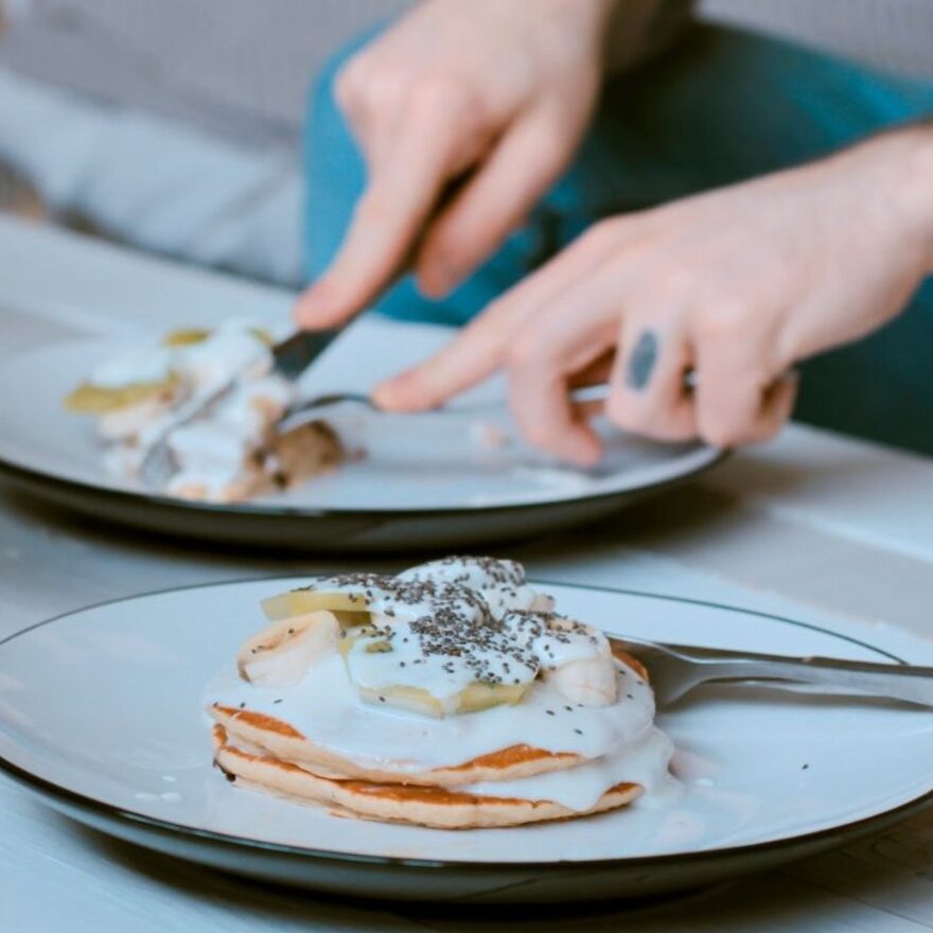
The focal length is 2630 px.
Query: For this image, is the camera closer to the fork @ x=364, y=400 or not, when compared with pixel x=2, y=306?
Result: yes
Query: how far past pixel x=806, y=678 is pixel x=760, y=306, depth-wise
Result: I'd say 21.3cm.
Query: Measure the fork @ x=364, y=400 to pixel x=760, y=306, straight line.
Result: Close to 13.1cm.
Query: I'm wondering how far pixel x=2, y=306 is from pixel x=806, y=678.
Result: It's about 51.1cm.
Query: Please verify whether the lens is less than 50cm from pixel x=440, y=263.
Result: no
